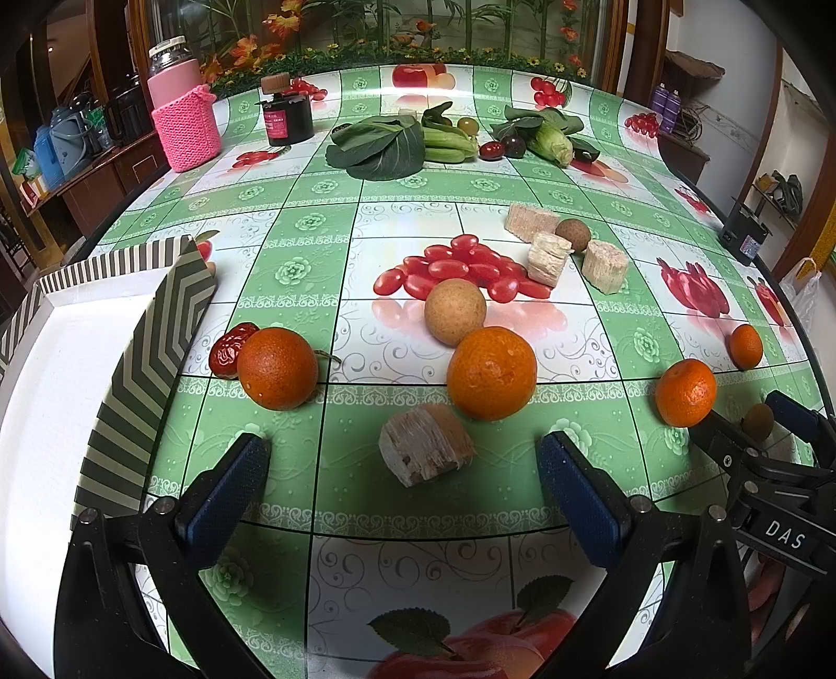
(1) If the true camera distance of the tan cane chunk were mistakenly recorded as the distance of the pink-sleeved bottle near (x=186, y=126), would the recorded value for the pink-sleeved bottle near (x=186, y=126) be too low or too high?
Solution: Too low
(2) Is the strip of image to the left of the dark jar narrower than the strip to its right?
Solution: Yes
(3) If the gripper traveled in a straight line from the camera to each object, which trip would be longer, the round tan fruit near (x=455, y=312) or the pink-sleeved bottle near (x=186, y=126)?
Solution: The pink-sleeved bottle
(4) Suppose the picture is rotated 270 degrees counterclockwise. Is the dark jar then in the top or bottom half?
Solution: Top
(5) Seen from the reverse side of a transparent slide of this photo, which side of the tan cane chunk is the red date on: left or right?
Solution: Right
(6) Calling sorted(objects, key=lambda o: o.y) on pixel coordinates with y pointing down, which is first, the pink-sleeved bottle near (x=186, y=126) or the tan cane chunk?
Solution: The pink-sleeved bottle
